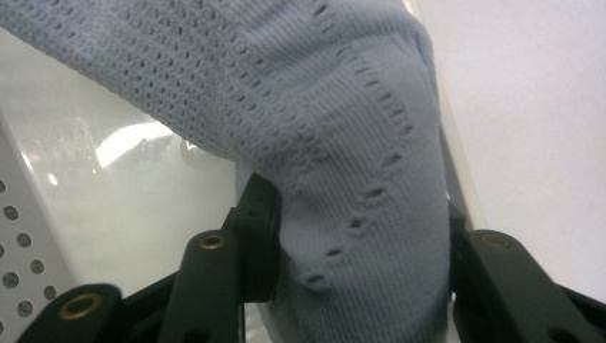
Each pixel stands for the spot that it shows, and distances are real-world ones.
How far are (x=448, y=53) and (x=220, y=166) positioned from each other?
168 millimetres

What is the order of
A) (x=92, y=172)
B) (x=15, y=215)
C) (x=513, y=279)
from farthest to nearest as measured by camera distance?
1. (x=92, y=172)
2. (x=15, y=215)
3. (x=513, y=279)

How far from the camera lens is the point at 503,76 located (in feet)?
0.708

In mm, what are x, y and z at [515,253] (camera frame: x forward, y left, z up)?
(68, -47, -18)

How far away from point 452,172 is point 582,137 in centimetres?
18.5

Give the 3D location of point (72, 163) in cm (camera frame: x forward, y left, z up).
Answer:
(17.7, 13.3, 0.5)

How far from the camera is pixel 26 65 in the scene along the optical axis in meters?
0.170

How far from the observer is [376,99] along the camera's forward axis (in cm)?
6.5

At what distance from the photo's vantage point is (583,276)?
0.239 m

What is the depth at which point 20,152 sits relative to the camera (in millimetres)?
171

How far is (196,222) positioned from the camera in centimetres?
19.0

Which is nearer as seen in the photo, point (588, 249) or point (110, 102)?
point (110, 102)

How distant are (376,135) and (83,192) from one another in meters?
0.183

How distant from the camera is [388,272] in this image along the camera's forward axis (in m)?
0.067

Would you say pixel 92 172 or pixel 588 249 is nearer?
pixel 92 172

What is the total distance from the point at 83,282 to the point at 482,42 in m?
0.297

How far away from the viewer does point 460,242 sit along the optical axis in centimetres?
7.7

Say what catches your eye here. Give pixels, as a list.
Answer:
- cloth [343, 107]
